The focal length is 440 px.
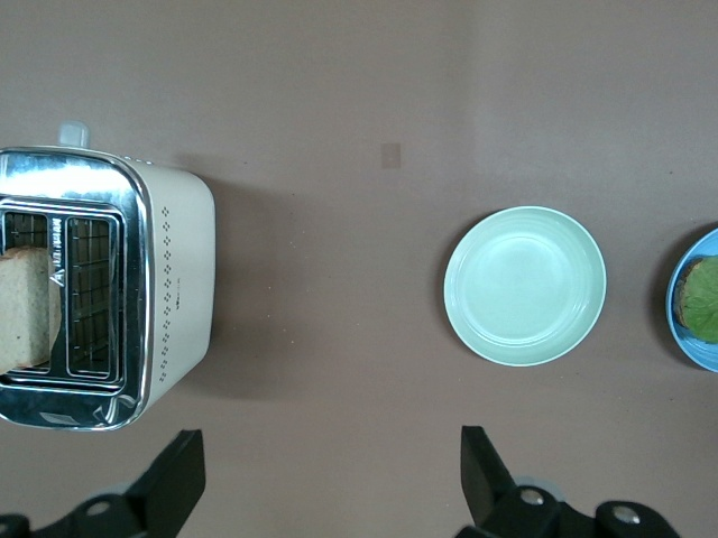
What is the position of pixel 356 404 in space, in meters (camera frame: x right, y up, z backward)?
(-0.008, -0.172, -0.574)

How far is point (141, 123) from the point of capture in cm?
52.1

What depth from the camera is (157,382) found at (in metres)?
0.406

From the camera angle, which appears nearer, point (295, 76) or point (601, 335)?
point (295, 76)

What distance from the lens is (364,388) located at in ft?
1.871

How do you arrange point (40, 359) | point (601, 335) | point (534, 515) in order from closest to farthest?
point (534, 515) < point (40, 359) < point (601, 335)

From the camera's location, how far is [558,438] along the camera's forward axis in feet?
1.904

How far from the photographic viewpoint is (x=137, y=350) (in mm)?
378

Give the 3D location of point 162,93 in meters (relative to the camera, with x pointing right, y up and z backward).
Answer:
(-0.240, 0.216, -0.517)

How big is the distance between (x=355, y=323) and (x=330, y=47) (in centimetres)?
33.5

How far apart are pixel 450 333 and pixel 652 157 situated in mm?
328

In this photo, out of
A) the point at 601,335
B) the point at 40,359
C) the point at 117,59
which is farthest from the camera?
the point at 601,335

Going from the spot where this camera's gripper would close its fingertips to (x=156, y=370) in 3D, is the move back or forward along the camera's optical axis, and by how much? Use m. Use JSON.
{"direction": "forward", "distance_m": 0.236}

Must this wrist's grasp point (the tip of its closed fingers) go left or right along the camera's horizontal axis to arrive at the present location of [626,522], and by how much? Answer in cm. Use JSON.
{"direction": "right", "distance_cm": 6.7}

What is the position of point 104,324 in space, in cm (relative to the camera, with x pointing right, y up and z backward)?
(-24.1, -4.7, -40.4)

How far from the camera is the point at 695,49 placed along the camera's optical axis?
510 millimetres

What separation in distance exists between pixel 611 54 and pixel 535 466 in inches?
20.94

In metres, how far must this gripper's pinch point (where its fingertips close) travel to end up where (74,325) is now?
0.324

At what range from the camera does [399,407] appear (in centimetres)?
57.4

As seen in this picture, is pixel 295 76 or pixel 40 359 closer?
pixel 40 359

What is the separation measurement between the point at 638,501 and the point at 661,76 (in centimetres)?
55.5

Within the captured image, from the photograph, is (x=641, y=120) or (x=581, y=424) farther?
(x=581, y=424)

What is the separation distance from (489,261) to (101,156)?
1.386 ft

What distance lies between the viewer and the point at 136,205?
356 millimetres

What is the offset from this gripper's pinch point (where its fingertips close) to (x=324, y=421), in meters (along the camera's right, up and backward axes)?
(-0.040, -0.135, -0.413)

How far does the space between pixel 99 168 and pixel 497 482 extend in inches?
14.62

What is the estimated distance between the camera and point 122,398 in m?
0.384
